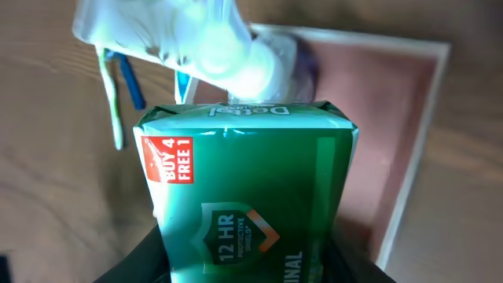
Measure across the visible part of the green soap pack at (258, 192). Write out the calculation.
Actual span ≈ 4.9 cm
Endpoints: (150, 195), (341, 191)
Apparent span = √((341 - 150)² + (195 - 191)²) = 191 px
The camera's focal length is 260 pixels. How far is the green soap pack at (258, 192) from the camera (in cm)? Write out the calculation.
Depth = focal length · actual span / apparent span = 260 · 4.9 / 191 = 6.7 cm
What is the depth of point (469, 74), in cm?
22.7
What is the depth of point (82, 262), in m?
0.405
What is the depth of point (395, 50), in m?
0.252
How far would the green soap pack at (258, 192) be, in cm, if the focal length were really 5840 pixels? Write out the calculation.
Depth = focal length · actual span / apparent span = 5840 · 4.9 / 191 = 149.8 cm
